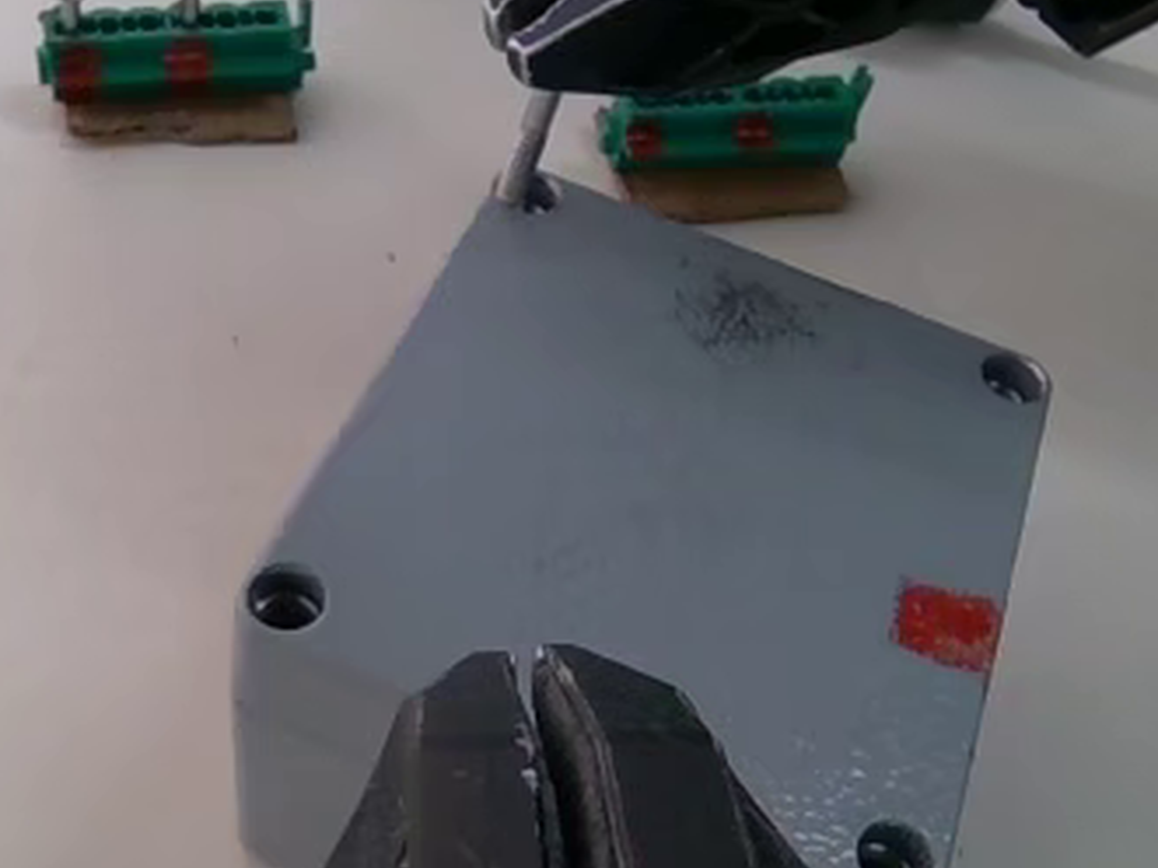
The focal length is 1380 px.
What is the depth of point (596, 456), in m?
0.150
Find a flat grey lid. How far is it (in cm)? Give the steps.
Position in the image: (711, 505)
Edges: (294, 499), (994, 655)
Size in the image = √((994 - 294)² + (655 - 499)²) = 717 px
Actual size ≈ 7.4 cm
Distance from the camera = focal length · actual size / size in the image = 1380 · 7.4 / 717 = 14.2 cm
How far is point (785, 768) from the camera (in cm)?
13.0
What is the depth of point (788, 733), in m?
0.134
